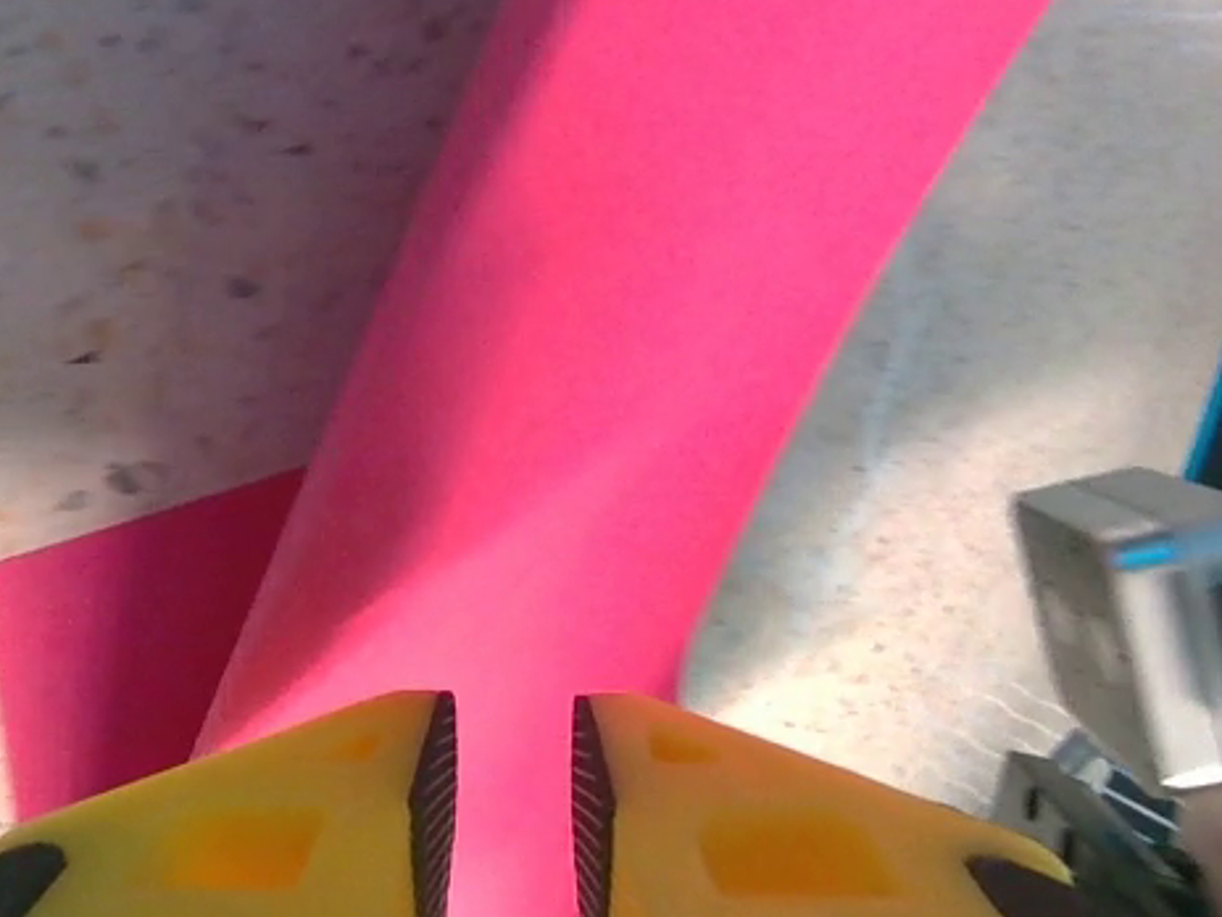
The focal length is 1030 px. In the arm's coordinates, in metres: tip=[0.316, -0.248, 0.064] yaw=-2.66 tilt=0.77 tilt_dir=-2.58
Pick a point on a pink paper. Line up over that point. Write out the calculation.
Pink paper: pixel (111, 625)
Where the gripper would land: (215, 508)
Offset right in the image: about -0.015 m
Offset up in the image: about -0.010 m
Image right, in the arm's axes = (cos(yaw), sin(yaw)) = (cos(-2.66), sin(-2.66)) = (-0.886, -0.463)
Image up, in the arm's axes = (-sin(yaw), cos(yaw)) = (0.463, -0.886)
Move = offset right * image right + offset up * image up = -0.015 * (-0.886, -0.463) + (-0.010) * (0.463, -0.886) = (0.009, 0.016) m
Goal = tip + move = (0.316, -0.248) + (0.009, 0.016) = (0.325, -0.232) m
Distance to move = sqrt(0.009^2 + 0.016^2) = 0.018 m
Lined up already (within 0.02 m)? 0.018 < 0.02, so yes
